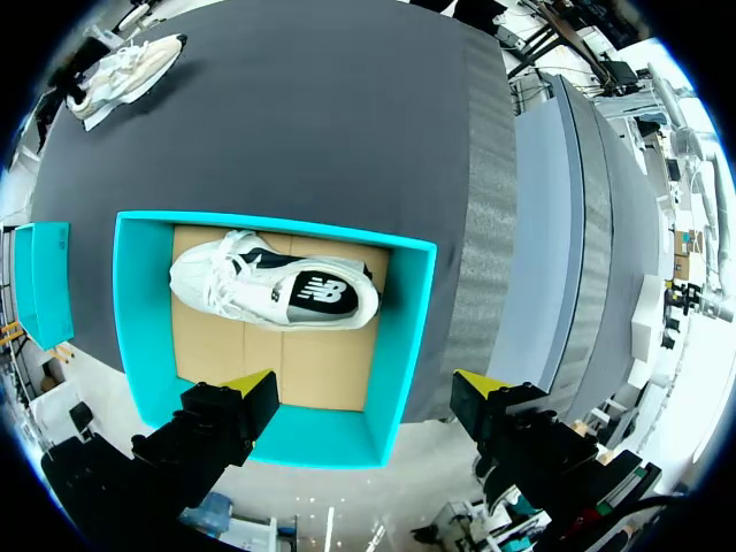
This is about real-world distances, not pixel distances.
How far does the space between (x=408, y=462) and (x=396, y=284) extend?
5.616 ft

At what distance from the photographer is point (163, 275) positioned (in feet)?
0.94

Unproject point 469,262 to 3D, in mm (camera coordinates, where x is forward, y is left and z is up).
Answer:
(393, -179, 33)

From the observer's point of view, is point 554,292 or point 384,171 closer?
point 384,171

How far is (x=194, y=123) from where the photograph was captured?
0.28 meters

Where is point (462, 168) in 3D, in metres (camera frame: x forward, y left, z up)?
(0.365, -0.167, 0.196)

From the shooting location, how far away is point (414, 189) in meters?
0.36

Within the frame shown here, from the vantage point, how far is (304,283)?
0.30m

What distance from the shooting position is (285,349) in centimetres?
35.4

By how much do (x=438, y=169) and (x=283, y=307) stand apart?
1.043 feet

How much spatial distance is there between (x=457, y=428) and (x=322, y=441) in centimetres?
152.3

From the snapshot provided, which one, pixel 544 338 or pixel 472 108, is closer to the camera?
pixel 472 108

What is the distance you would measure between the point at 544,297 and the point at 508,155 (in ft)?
1.51

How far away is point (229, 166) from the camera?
0.30 metres

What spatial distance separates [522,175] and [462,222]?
59.3cm

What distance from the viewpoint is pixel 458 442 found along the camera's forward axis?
143.1cm

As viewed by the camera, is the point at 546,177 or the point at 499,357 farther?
the point at 499,357

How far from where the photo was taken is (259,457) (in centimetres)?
23.6

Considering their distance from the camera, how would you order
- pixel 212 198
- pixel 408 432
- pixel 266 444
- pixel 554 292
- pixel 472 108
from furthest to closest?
pixel 408 432 > pixel 554 292 > pixel 472 108 > pixel 212 198 > pixel 266 444

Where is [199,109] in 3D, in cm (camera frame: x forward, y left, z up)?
(27.1, 29.6, 30.6)

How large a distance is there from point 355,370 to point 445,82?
56.4 cm

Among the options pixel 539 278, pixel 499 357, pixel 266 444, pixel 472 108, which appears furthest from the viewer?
pixel 499 357

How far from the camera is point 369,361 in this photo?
0.38 metres
